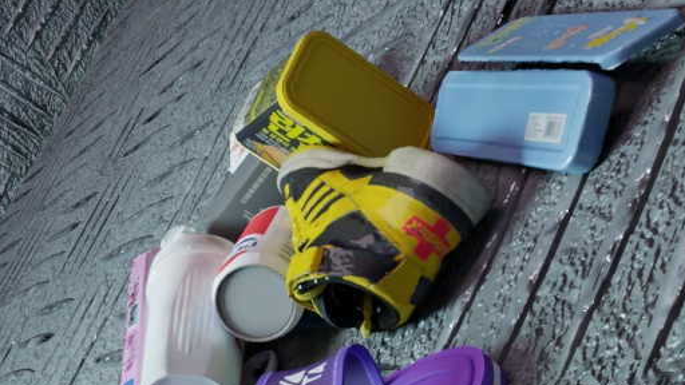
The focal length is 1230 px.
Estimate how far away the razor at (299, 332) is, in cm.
97.3
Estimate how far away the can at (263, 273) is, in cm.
95.6
